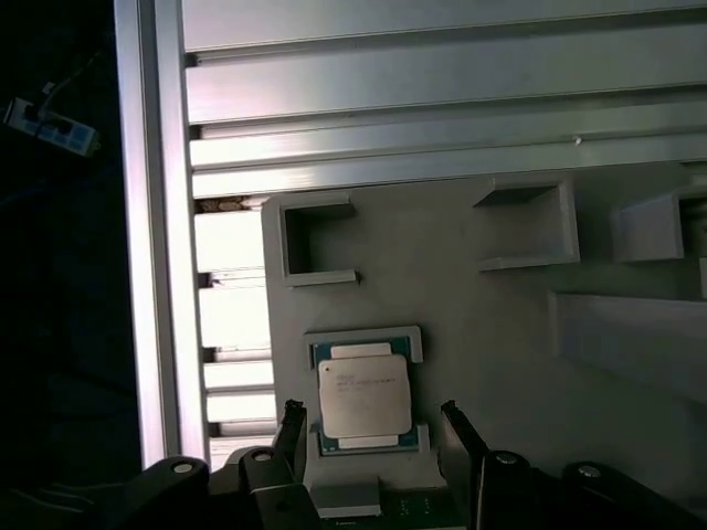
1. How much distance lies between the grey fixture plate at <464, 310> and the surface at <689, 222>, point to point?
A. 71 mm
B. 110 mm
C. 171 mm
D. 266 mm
B.
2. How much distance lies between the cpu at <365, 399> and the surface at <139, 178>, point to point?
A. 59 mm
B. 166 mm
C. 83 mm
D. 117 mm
B.
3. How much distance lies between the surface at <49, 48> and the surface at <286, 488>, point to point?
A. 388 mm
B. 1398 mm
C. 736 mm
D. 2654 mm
B.
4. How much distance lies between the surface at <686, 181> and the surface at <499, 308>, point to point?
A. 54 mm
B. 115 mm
B.
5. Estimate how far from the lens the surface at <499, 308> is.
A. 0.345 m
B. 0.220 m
B.
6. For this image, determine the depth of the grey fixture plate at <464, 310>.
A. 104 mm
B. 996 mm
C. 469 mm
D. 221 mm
D.
